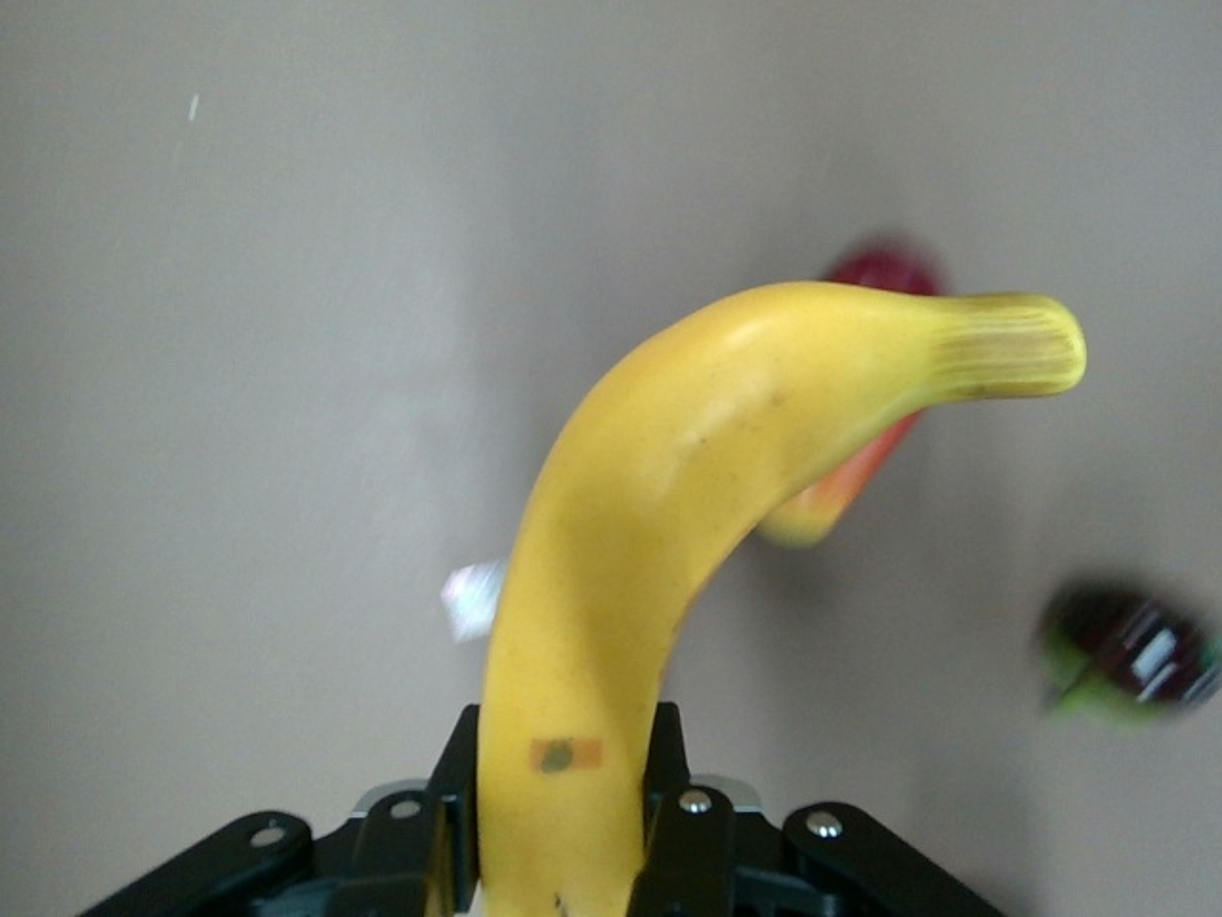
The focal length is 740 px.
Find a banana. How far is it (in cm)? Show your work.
Pixel: (757, 392)
Edge pixels: (477, 803), (910, 296)
Span in pixels = √((910 - 477)² + (803 - 296)²) = 667 px
Physical span ≈ 10.9 cm
Depth = focal length × physical span / span in pixels = 740 × 10.9 / 667 = 12.1 cm
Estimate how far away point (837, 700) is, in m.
0.332
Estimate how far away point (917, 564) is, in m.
0.333
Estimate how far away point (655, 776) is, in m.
0.128
